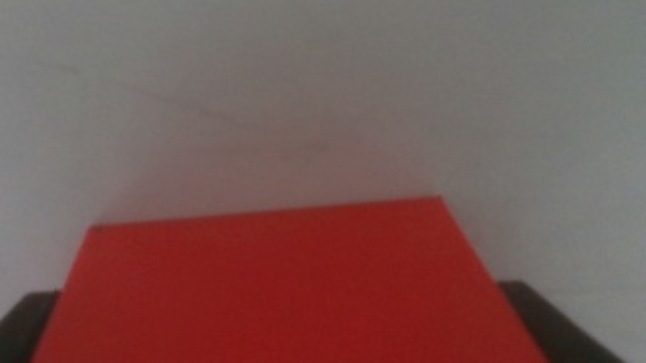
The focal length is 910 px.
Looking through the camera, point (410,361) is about 92 millimeters away.
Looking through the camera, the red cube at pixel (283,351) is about 94 millimeters away.
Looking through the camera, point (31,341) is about 102 millimeters away.
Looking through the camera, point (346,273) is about 111 millimeters away.
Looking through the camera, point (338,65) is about 124 millimeters away.
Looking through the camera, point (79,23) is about 118 millimeters away.
